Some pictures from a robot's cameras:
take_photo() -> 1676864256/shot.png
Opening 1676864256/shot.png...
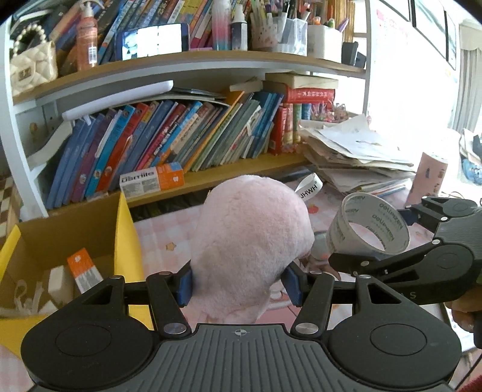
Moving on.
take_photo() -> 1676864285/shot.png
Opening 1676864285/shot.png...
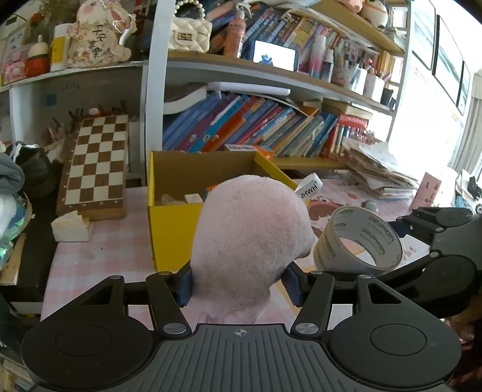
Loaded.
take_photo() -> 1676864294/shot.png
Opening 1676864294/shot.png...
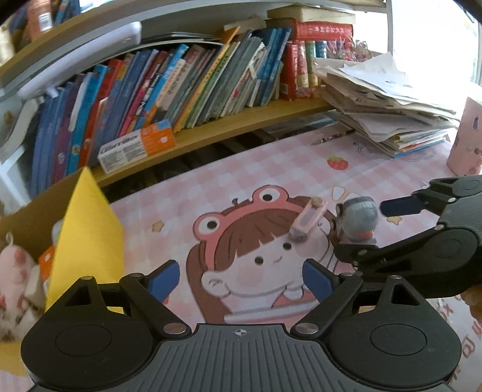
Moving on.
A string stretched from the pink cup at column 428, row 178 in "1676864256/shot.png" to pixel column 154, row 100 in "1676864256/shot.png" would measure 65.0 cm.
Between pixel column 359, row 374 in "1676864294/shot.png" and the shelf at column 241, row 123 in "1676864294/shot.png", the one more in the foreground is pixel column 359, row 374 in "1676864294/shot.png".
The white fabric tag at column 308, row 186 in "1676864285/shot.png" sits 14.7 cm from the camera.
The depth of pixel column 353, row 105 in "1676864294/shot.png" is 36.0 cm.
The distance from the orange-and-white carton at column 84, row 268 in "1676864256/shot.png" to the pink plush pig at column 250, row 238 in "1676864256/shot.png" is 28.8 cm.
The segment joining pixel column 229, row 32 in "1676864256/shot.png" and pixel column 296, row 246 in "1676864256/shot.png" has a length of 47.3 cm.
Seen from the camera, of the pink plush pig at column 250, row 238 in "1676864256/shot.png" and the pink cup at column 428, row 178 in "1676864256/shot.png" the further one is the pink cup.
